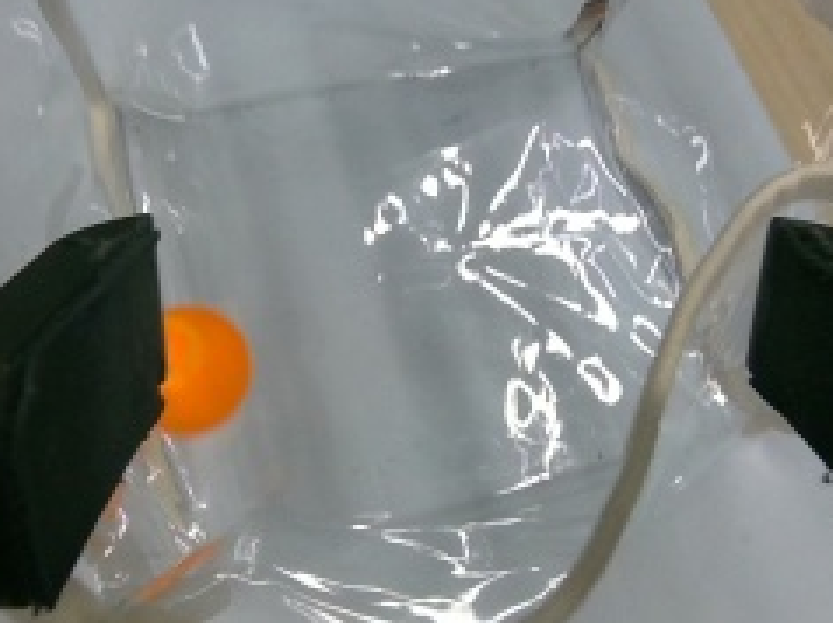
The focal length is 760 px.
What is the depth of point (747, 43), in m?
0.41
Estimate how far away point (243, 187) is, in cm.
33.4
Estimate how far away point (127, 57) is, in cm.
35.0
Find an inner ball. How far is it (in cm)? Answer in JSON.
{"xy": [204, 369], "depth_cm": 27.3}
